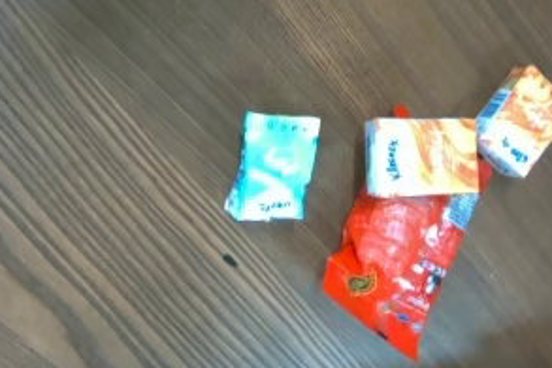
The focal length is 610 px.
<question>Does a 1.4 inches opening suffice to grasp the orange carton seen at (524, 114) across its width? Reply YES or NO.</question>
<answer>NO</answer>
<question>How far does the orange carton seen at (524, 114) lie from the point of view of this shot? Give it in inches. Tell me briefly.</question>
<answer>About 18.4 inches.</answer>
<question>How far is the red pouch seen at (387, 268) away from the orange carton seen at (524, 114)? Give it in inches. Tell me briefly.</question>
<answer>Roughly 6.4 inches in a straight line.</answer>
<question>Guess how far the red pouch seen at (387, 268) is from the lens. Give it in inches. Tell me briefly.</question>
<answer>Maybe 17.0 inches.</answer>
